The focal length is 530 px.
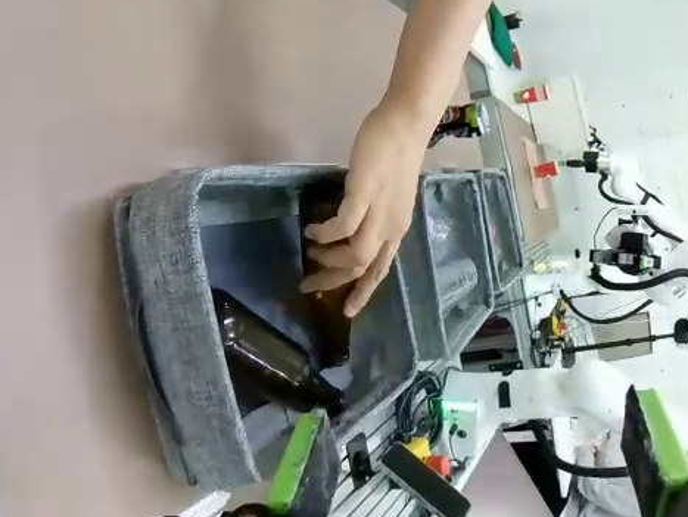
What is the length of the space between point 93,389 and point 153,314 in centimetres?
6.8

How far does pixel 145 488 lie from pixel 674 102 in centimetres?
385.6

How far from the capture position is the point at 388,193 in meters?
0.437

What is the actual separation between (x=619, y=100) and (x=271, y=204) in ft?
11.685

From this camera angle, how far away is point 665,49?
3.077m

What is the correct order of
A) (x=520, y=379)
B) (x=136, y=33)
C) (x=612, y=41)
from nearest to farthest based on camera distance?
(x=136, y=33) < (x=520, y=379) < (x=612, y=41)

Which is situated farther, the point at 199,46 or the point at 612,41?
the point at 612,41

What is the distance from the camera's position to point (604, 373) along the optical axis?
91.2 cm

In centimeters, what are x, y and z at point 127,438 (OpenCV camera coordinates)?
(-15.2, 12.3, 33.8)

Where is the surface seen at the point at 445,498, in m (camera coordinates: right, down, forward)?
(0.152, 0.371, 0.758)

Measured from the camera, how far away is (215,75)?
475 mm

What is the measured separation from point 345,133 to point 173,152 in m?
0.306

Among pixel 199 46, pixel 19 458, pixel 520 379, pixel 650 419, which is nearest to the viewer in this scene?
pixel 650 419

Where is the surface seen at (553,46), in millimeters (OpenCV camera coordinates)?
(1487, -1552, 3461)

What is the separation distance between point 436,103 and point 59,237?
316 mm

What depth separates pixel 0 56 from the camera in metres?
0.286

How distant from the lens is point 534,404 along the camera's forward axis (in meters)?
1.015

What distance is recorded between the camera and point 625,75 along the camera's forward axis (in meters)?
3.238

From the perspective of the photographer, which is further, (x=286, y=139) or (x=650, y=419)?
(x=286, y=139)

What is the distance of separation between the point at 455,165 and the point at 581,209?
94.99 inches

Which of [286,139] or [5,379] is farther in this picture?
[286,139]

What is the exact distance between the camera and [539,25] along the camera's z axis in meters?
3.495

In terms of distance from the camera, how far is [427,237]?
0.577 m
